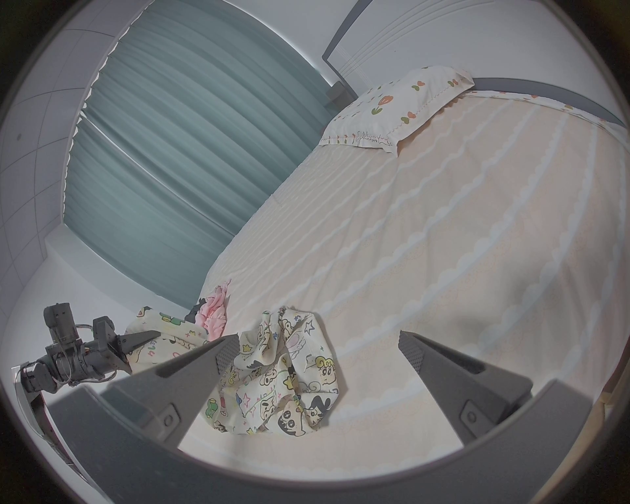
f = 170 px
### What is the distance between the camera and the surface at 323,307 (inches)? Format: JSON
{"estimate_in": 10.7}

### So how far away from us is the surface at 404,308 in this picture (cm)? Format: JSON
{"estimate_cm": 18.1}

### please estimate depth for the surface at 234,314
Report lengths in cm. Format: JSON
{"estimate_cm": 51.1}

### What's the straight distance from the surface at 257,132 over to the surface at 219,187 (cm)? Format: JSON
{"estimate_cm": 60.4}

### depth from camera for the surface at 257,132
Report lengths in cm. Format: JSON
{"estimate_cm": 119.9}

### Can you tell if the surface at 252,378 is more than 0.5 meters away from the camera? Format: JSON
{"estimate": false}

